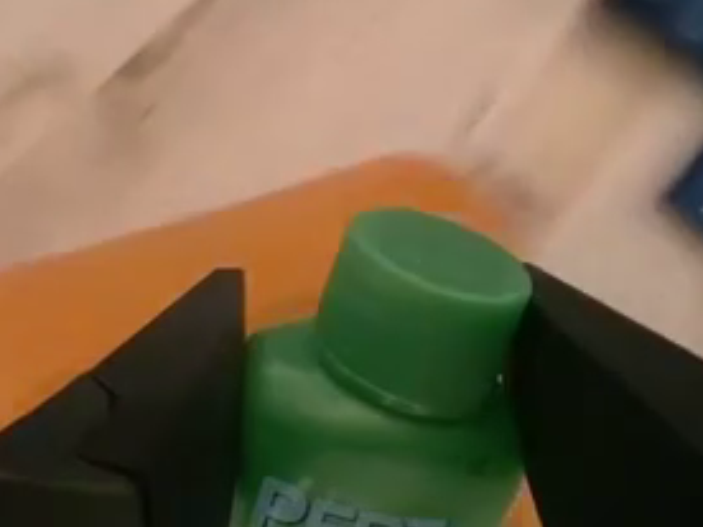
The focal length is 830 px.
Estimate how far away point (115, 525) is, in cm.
5.2
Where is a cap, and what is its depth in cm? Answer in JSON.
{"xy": [426, 296], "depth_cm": 8.6}
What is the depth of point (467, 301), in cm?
8.6
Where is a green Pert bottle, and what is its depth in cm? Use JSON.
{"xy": [380, 446], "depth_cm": 8.7}
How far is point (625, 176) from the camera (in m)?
0.255
